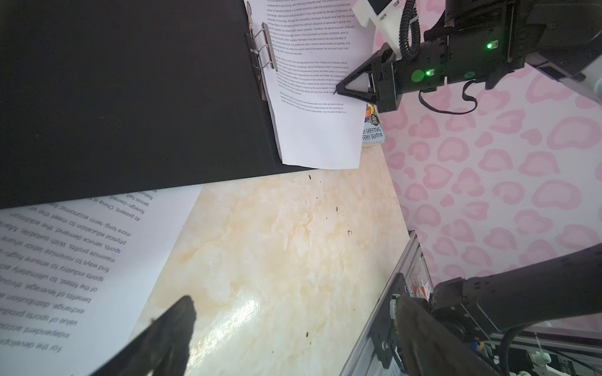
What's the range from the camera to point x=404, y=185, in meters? 0.678 m
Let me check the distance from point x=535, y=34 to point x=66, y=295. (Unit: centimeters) 44.9 cm
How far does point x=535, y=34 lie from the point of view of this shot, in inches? 8.4 in
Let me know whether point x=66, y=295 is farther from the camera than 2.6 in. yes
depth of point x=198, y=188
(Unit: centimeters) 21.1 cm
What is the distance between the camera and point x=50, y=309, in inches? 5.1 in
